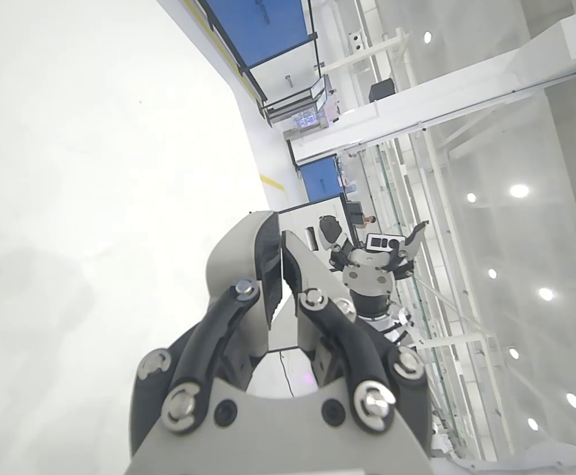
For this image, determine the depth of the surface at <508, 66>. No need to be exact. Tell me briefly.
Around 8ft.
For this image, determine the depth of the surface at <456, 347>. No need to be exact. Tell me briefly.
Around 15ft.
For this image, determine the depth of the surface at <487, 257>. No need to be exact. Tell me briefly.
Around 13ft.
For this image, determine the depth of the surface at <183, 162>. No need to be exact. Tell me briefly.
Around 1ft.
For this image, determine the depth of the surface at <390, 159>. No need to be exact. Tell me briefly.
Around 14ft.
Tell me how far it is between the surface at <508, 66> and the surface at <96, 220>. No need to be exact. Tell me briefly.
12ft or so.
Does the camera see the surface at <0, 138> at a greater distance than the surface at <96, 220>? True or false?
False.
